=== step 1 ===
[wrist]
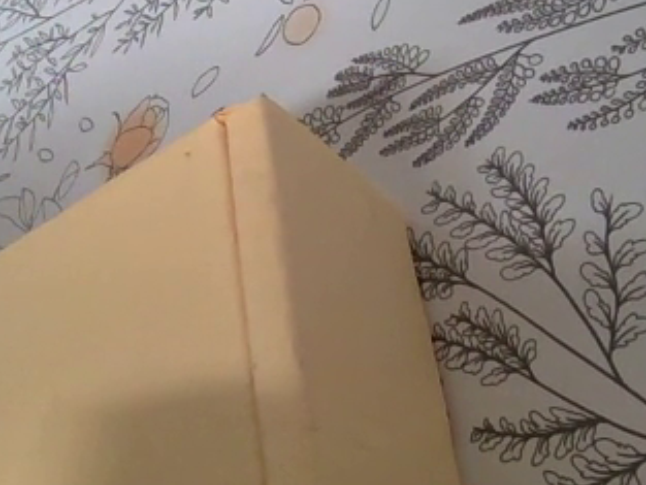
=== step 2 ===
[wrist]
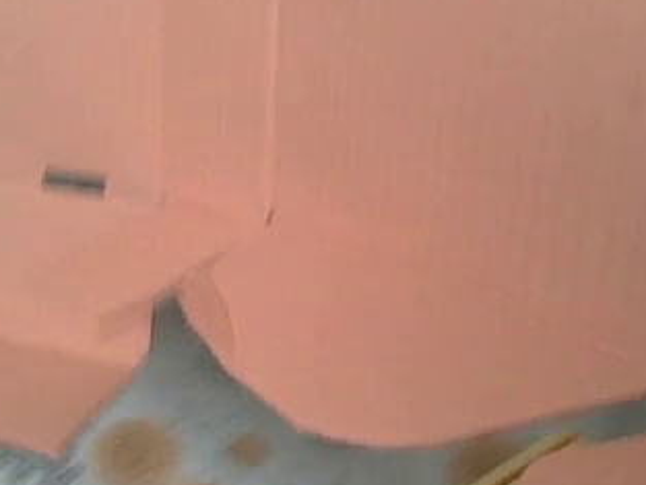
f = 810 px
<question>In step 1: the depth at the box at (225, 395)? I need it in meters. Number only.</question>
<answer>0.091</answer>
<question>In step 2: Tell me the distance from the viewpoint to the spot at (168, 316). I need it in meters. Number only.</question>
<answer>0.437</answer>
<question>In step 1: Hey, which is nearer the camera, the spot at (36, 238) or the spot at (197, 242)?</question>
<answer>spot at (197, 242)</answer>
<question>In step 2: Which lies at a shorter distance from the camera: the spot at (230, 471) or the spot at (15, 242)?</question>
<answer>spot at (15, 242)</answer>
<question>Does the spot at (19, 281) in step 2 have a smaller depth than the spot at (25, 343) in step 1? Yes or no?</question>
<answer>No.</answer>
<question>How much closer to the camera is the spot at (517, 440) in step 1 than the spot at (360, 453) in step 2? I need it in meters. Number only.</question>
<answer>0.282</answer>
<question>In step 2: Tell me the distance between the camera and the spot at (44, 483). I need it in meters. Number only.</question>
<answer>0.364</answer>
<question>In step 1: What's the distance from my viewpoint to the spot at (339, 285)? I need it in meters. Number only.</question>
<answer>0.103</answer>
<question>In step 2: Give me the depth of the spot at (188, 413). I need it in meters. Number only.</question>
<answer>0.397</answer>
